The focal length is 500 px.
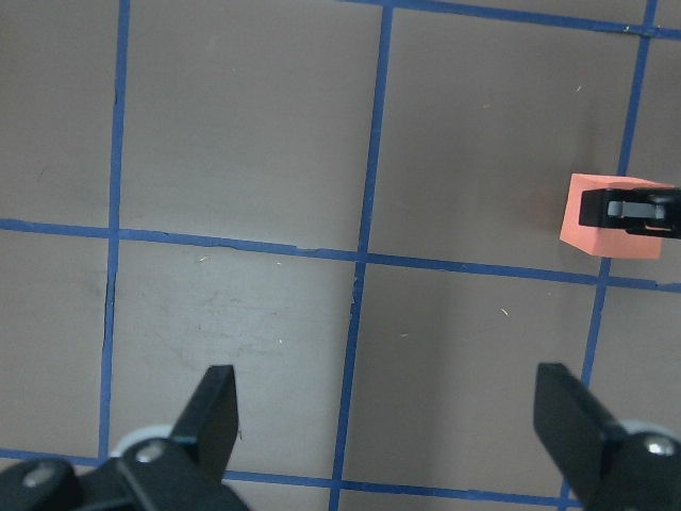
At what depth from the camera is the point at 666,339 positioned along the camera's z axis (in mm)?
502

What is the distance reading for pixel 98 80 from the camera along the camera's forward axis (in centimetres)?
46.3

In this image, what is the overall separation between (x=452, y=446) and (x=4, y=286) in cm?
47.5

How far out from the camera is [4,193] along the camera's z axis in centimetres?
47.5

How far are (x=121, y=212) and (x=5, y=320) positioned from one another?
161 millimetres

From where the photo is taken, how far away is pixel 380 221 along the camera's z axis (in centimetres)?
48.4

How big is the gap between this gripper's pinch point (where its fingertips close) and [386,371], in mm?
354

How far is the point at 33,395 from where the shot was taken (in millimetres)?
501

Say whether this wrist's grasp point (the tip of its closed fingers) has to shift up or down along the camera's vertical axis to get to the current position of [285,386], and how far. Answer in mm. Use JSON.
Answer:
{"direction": "down", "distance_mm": 96}

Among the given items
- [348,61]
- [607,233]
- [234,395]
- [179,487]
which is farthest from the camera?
[348,61]

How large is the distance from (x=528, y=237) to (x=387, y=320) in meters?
0.16

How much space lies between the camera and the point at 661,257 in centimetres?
49.2

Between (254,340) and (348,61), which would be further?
(254,340)

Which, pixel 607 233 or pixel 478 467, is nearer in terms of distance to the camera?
pixel 607 233

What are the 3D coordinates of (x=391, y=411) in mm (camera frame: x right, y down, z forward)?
(43, 161, 508)

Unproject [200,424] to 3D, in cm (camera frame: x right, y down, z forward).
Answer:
(-3.3, 3.8, 11.2)

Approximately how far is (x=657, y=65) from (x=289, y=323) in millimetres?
429

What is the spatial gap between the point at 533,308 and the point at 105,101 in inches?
18.00

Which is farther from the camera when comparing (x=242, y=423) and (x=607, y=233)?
(x=242, y=423)

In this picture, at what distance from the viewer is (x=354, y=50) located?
0.46 metres

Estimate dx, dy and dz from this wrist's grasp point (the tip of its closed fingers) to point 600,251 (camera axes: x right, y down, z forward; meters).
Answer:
(0.197, -0.041, 0.253)

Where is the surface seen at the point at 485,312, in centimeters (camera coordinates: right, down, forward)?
(13.6, 5.8, 49.6)

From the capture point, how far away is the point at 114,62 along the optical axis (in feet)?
1.51

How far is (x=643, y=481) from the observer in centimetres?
8.7

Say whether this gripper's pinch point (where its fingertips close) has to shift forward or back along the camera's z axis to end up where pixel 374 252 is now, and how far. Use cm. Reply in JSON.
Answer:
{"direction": "forward", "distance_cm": 32.8}

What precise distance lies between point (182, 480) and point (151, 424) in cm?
47.2

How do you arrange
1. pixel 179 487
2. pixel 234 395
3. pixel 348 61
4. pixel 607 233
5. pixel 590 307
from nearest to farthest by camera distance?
pixel 179 487, pixel 234 395, pixel 607 233, pixel 348 61, pixel 590 307
